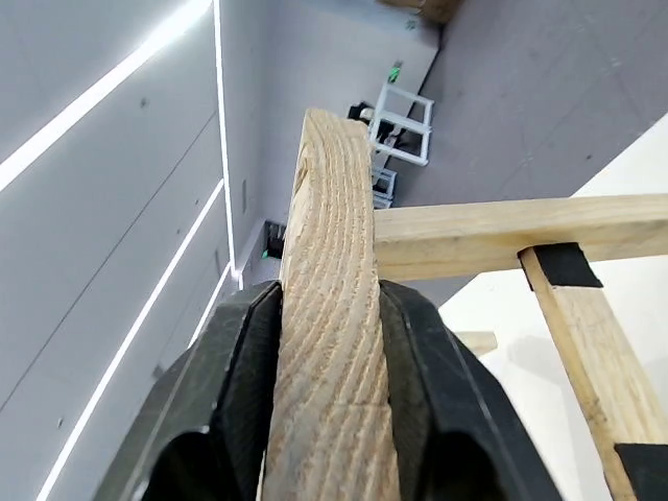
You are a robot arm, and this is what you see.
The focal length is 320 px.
Q: Depth of point (338, 450) from the viewer?
[A] 69 mm
[B] 32 mm
A: A
Q: How far is point (320, 152) to point (338, 450)?
[A] 218 mm
[B] 105 mm
A: B
Q: What's the depth of point (342, 330) in this frame?
[A] 84 mm
[B] 253 mm
[C] 439 mm
[D] 146 mm
A: A
Q: So which is further, point (280, 307) or point (320, 152)?
[A] point (280, 307)
[B] point (320, 152)
A: B
Q: How much distance separates the camera from point (358, 386)?
[A] 76 mm
[B] 125 mm
A: A
Q: Range to point (649, 412)?
[A] 233 mm
[B] 51 mm
[C] 501 mm
[D] 109 mm
A: D
Q: Along the viewing direction, how far away is point (331, 123)?
[A] 523 mm
[B] 1020 mm
[C] 268 mm
[D] 137 mm
A: D
